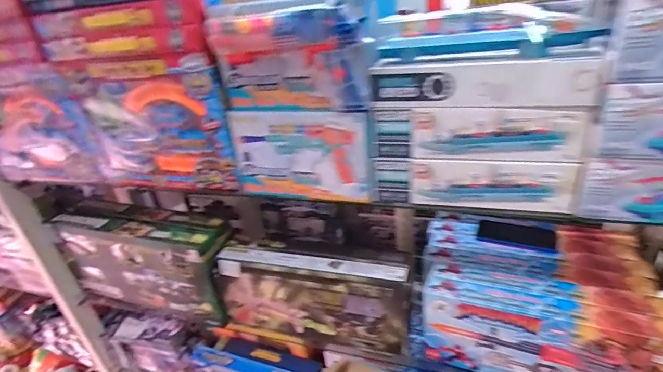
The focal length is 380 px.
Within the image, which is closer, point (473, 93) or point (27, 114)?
point (473, 93)

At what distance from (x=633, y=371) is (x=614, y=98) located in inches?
18.67

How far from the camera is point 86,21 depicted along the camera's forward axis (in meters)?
0.64

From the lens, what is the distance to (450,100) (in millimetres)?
533

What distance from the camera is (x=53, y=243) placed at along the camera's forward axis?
1027 mm

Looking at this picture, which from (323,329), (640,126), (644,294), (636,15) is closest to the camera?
(636,15)

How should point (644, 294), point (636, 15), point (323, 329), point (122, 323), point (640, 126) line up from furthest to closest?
point (122, 323) > point (323, 329) > point (644, 294) > point (640, 126) > point (636, 15)

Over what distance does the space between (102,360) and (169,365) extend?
0.957ft

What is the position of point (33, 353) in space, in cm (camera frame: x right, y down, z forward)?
(-121.6, 68.1, 152.8)

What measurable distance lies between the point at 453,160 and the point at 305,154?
237 millimetres

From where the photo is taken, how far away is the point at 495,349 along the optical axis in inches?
28.36

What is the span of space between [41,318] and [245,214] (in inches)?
33.19

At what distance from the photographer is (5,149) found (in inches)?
33.38

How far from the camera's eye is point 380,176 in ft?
2.03

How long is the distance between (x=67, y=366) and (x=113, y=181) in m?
1.09

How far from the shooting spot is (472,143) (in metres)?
0.55

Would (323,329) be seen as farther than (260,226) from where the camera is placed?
No

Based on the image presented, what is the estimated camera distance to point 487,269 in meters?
0.76

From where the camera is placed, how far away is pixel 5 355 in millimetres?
1567

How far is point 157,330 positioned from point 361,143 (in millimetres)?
953

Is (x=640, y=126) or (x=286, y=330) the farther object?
(x=286, y=330)

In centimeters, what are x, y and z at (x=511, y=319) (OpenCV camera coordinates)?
(32.3, 23.9, 67.2)

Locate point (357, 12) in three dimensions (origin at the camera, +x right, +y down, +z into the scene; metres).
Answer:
(0.035, -0.231, 0.498)
